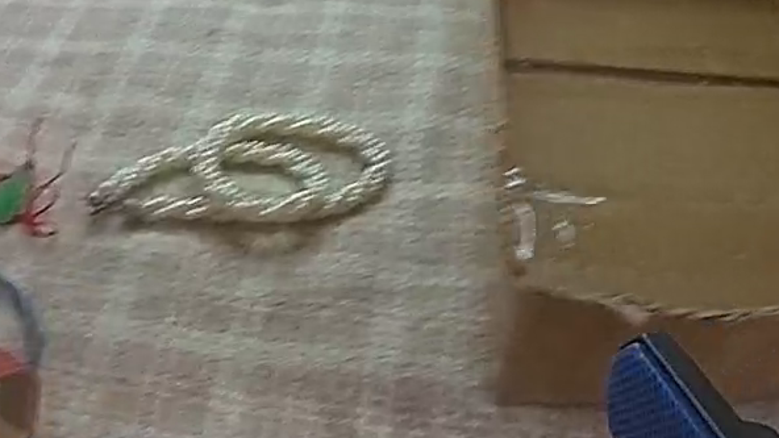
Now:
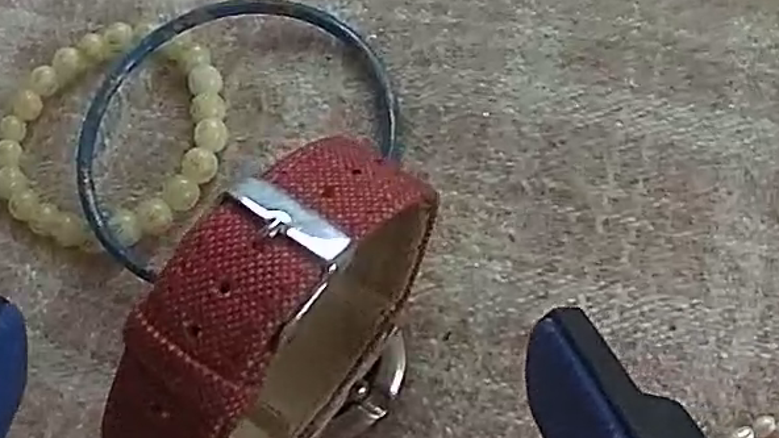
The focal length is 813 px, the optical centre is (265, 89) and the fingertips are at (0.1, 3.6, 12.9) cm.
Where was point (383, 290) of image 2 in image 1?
[18, 425]
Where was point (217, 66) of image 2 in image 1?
out of view
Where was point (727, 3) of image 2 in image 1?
[243, 269]
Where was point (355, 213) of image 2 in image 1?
out of view
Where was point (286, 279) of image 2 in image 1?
out of view
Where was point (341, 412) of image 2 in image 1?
out of view
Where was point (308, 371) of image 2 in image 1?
out of view
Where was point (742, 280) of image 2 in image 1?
[224, 426]
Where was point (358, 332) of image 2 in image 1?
out of view
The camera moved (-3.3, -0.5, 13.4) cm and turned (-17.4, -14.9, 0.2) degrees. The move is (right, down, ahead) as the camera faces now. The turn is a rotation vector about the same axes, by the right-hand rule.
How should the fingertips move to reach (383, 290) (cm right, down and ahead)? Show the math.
Match in image 1: (18, 425)
Lens distortion: too large to triangulate
Depth ≈ 12.8 cm
Right of the camera = (x - centre x) * depth / focal length = (383 - 265) * 12.8 / 813 = 1.9 cm
Down from the camera = (y - centre y) * depth / focal length = (290 - 89) * 12.8 / 813 = 3.2 cm
Offset = (right, down, depth) - fingertips = (1.9, 3.2, 12.8) - (0.1, 3.6, 12.9) = (1.8, -0.4, -0.1) cm
Between the fingers? yes
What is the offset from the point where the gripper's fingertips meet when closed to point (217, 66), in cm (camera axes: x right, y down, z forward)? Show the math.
Match in image 1: out of view, so can't triangulate
Depth ≈ 18.8 cm
Right of the camera = (x - centre x) * depth / focal length = (217 - 265) * 18.8 / 813 = -1.1 cm
Down from the camera = (y - centre y) * depth / focal length = (66 - 89) * 18.8 / 813 = -0.5 cm
Offset = (right, down, depth) - fingertips = (-1.1, -0.5, 18.8) - (0.1, 3.6, 12.9) = (-1.2, -4.1, 5.9) cm
Between the fingers? no
